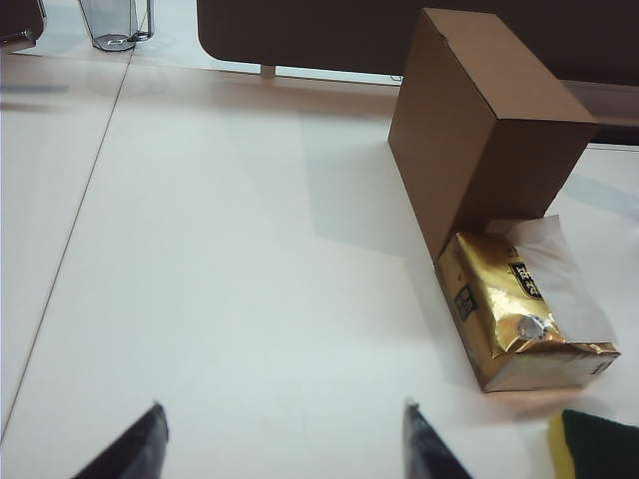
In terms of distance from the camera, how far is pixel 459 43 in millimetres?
455

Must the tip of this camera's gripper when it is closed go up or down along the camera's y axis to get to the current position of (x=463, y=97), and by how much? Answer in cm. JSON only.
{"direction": "up", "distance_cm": 16.8}

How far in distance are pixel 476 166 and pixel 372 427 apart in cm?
22.9

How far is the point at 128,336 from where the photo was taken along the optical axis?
14.44 inches

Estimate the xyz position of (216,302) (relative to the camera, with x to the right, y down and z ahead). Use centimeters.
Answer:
(-9.9, 5.5, 40.3)

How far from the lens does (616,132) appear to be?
77.6cm

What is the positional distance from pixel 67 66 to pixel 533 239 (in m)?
0.66

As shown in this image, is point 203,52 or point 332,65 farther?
point 203,52

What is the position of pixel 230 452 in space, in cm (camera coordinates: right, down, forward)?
(-6.8, 14.8, 31.7)

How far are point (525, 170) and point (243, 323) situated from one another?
27.8 cm

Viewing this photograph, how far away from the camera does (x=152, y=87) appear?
64.8cm

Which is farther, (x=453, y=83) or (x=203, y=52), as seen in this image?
(x=203, y=52)

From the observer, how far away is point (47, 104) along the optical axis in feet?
1.90

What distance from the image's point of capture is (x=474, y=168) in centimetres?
39.0

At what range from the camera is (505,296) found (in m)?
0.38

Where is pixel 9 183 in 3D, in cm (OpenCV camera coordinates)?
(-32.9, -6.0, 46.9)

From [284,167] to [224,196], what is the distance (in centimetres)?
9.3

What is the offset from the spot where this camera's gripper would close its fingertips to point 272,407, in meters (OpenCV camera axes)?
(-0.033, 0.089, 0.249)

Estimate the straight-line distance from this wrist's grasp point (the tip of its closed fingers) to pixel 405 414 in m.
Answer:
0.29

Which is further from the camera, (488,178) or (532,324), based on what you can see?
(488,178)

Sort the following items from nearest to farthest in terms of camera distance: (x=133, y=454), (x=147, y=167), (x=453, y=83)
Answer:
1. (x=133, y=454)
2. (x=453, y=83)
3. (x=147, y=167)

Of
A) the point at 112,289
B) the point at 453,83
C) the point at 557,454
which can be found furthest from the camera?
the point at 453,83

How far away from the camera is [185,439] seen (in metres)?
0.32

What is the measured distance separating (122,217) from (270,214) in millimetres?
149

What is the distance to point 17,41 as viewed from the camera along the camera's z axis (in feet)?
1.73

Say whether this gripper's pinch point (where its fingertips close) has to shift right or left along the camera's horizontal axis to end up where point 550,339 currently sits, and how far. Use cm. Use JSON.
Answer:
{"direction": "right", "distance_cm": 17.9}

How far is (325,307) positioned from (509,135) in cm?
21.5
